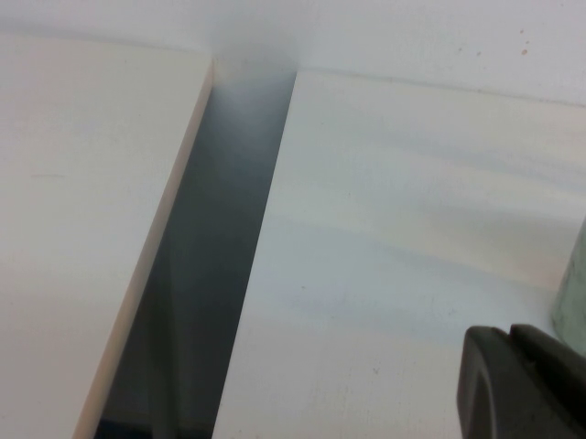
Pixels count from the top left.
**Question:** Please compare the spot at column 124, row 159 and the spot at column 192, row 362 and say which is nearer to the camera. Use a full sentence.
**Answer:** Of the spot at column 192, row 362 and the spot at column 124, row 159, the one nearer the lens is the spot at column 124, row 159.

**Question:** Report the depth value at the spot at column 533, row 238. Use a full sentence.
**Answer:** The scene depth at the spot at column 533, row 238 is 41.8cm.

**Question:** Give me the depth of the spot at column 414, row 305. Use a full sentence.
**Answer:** From the lens, the spot at column 414, row 305 is about 35.5cm away.

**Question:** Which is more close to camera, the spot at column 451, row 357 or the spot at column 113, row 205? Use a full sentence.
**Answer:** Of the spot at column 451, row 357 and the spot at column 113, row 205, the shallower in depth is the spot at column 451, row 357.

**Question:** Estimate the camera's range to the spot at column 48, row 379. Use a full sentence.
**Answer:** In this image, the depth of the spot at column 48, row 379 is roughly 29.4cm.

